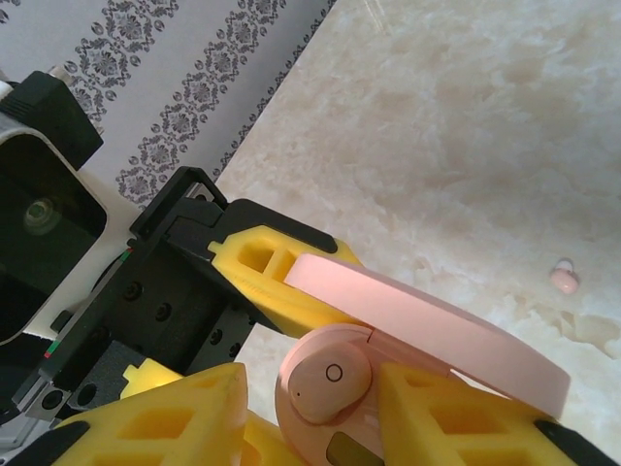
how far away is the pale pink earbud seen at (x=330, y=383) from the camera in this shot Looks like 0.094m.
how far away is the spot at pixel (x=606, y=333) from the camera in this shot Looks like 0.292m.
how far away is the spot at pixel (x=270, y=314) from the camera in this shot Looks like 0.132m.
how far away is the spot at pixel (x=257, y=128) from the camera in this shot Looks like 0.615m.
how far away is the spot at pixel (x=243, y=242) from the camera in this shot Looks like 0.120m.
